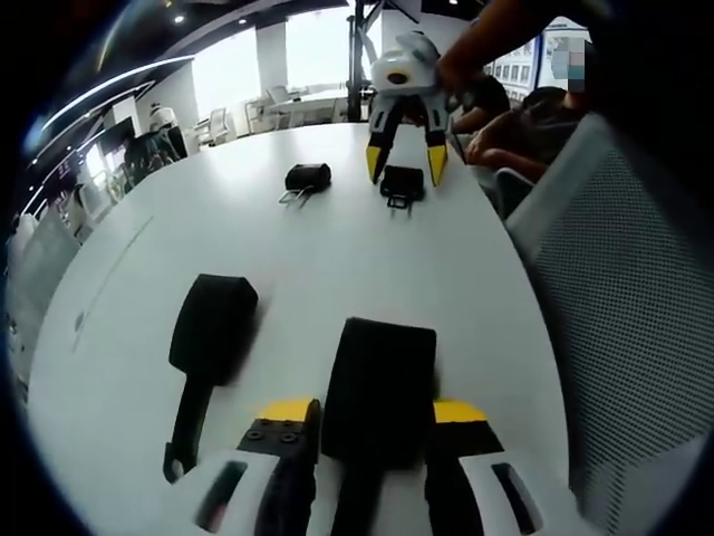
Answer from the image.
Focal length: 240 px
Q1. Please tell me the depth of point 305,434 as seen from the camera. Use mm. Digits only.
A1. 71

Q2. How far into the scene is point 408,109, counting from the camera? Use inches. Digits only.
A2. 10.5

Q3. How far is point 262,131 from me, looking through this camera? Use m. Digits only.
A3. 3.422

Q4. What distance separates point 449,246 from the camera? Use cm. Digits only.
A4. 20.3

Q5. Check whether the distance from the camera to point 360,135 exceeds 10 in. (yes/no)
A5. Yes

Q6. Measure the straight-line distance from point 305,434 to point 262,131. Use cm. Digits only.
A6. 487.5

